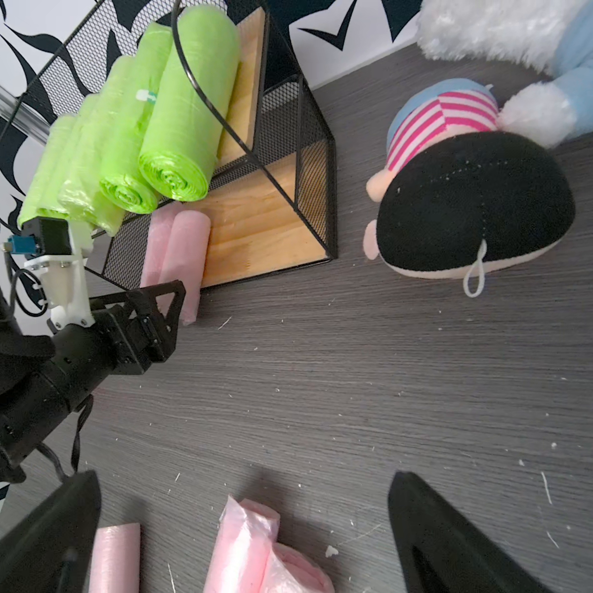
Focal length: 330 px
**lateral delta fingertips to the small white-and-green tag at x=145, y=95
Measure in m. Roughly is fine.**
Approximately 0.08 meters left.

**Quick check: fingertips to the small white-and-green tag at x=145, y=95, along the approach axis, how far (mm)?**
237 millimeters along the approach axis.

